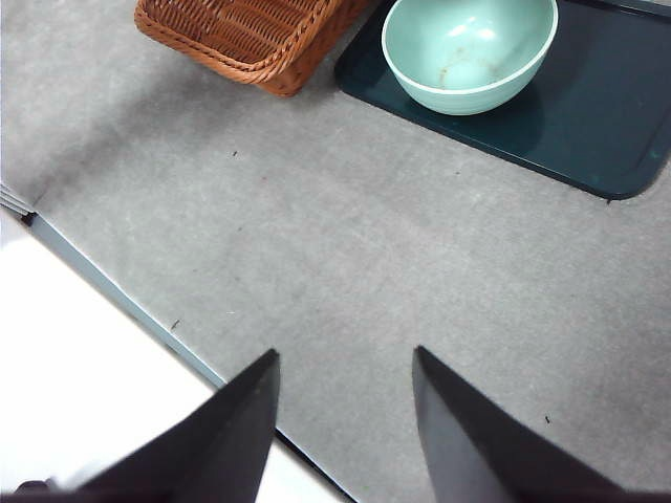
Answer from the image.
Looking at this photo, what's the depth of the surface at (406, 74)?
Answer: 14.3 inches
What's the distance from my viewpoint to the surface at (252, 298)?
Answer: 14.4 inches
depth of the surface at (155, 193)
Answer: 17.1 inches
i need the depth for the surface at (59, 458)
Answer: 14.0 inches
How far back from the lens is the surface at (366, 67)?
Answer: 16.6 inches
